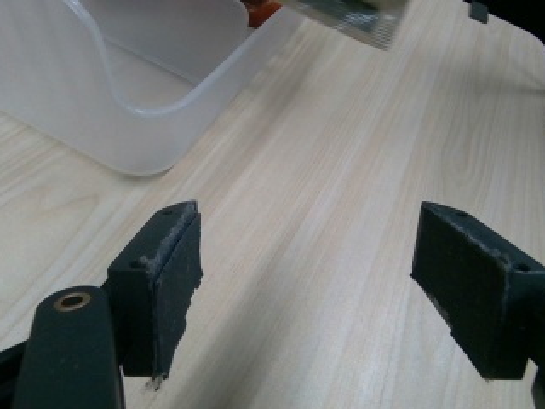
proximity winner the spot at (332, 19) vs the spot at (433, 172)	The spot at (332, 19).
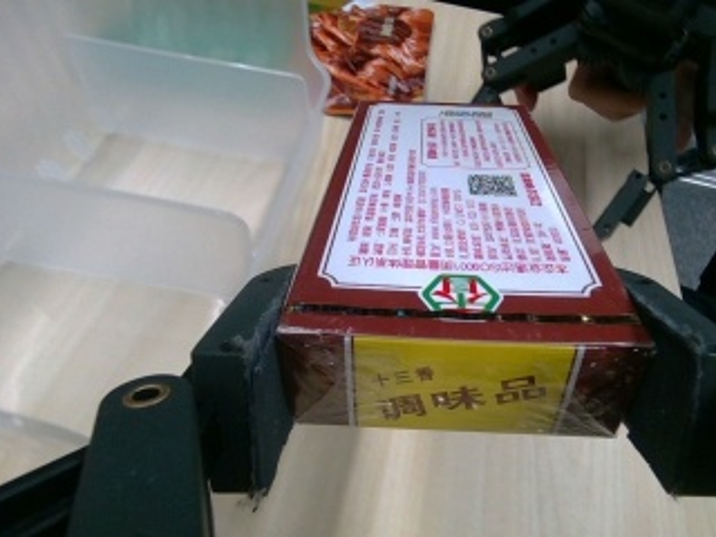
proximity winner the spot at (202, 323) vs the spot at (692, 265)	The spot at (202, 323).
